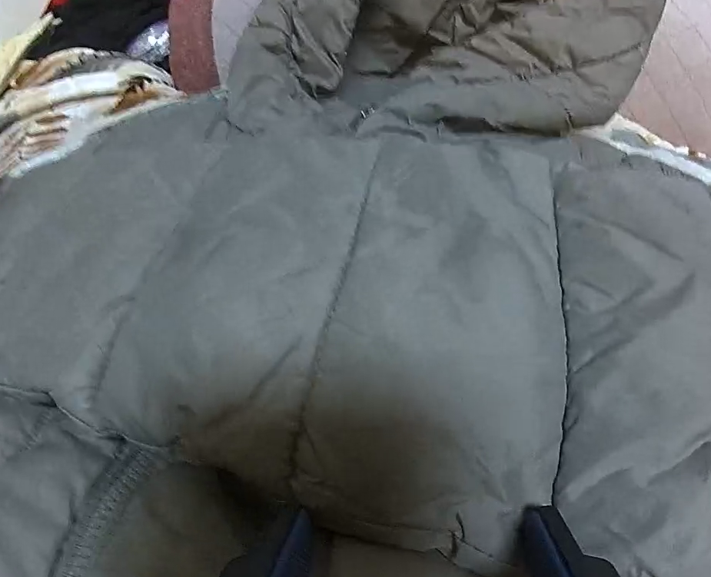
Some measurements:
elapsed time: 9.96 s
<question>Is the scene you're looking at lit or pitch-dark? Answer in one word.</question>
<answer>Lit</answer>
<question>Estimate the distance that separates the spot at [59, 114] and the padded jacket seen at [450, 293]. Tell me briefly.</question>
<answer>About 52.9 cm, straight-line.</answer>
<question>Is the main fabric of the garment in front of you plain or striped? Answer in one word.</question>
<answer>Plain</answer>
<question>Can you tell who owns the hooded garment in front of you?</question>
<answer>No, I can't tell from the photo.</answer>
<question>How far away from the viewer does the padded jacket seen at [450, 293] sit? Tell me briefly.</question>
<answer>Approximately 13.6 cm.</answer>
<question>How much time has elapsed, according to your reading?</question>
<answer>The elapsed time is 9.96 seconds.</answer>
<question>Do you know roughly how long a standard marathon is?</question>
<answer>About 42.2 kilometres</answer>
